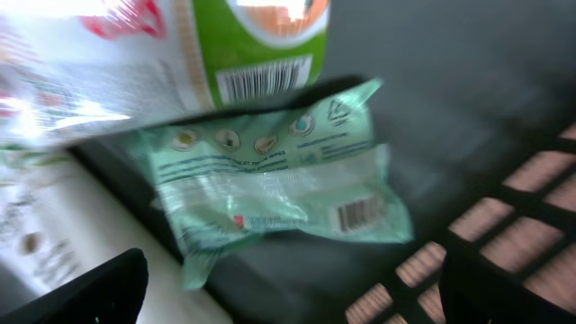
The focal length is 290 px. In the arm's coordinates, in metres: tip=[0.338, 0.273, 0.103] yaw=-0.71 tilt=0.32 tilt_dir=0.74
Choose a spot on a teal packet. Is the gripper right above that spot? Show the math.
Teal packet: pixel (255, 175)
Spot straight below the gripper: (284, 219)
Gap right in the picture ≈ -0.015 m
Gap up in the picture ≈ 0.022 m
Picture right, in the arm's axes = (cos(yaw), sin(yaw)) = (cos(-0.71), sin(-0.71)) = (0.758, -0.652)
Picture up, in the arm's axes = (-sin(yaw), cos(yaw)) = (0.652, 0.758)
Move = gap right * picture right + gap up * picture up = -0.015 * (0.758, -0.652) + 0.022 * (0.652, 0.758) = (0.003, 0.026) m
Target = tip + move = (0.338, 0.273) + (0.003, 0.026) = (0.341, 0.299) m
Length of the move = sqrt(0.003^2 + 0.026^2) = 0.026 m
Lined up (within 0.02 m)? 0.026 >= 0.02, so no
